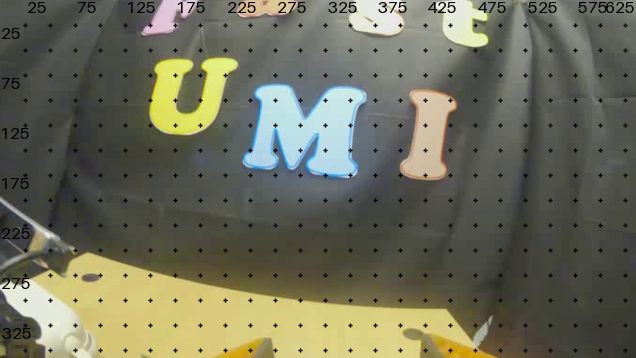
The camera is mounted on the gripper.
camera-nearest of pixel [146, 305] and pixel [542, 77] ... pixel [146, 305]
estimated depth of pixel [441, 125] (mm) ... 1014
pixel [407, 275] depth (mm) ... 962
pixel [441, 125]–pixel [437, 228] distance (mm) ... 425
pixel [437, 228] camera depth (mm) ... 983
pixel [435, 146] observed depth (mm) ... 1000
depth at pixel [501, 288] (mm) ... 976
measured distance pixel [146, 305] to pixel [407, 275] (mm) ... 828
